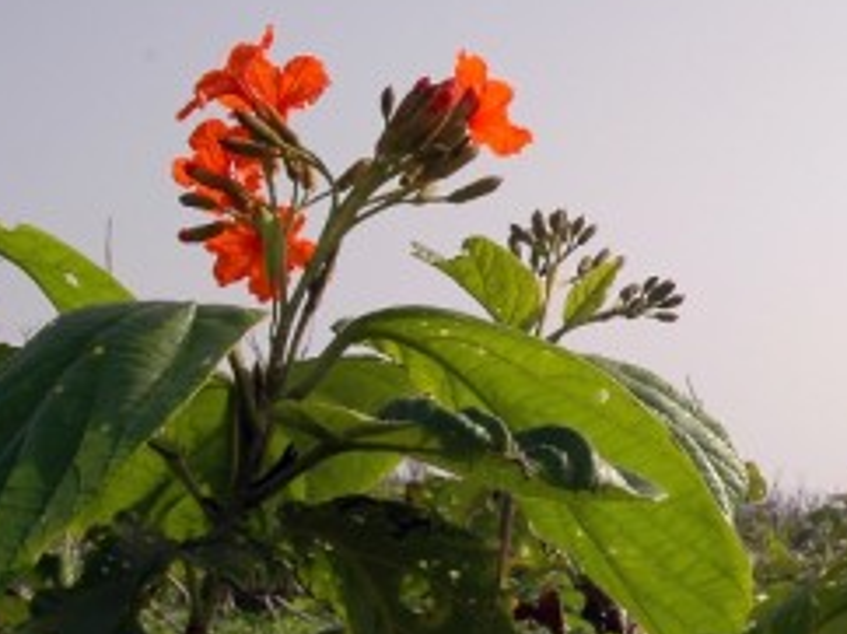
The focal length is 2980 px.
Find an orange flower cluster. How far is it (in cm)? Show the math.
Pixel: (246, 162)
Endpoints: (250, 292), (267, 29)
Span in pixels = √((267 - 250)² + (292 - 29)²) = 264 px
True span ≈ 8.8 cm
Distance = focal length · true span / span in pixels = 2980 · 8.8 / 264 = 99.3 cm
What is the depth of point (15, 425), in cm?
83.4
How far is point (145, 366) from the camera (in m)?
0.82
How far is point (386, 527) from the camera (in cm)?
92.8
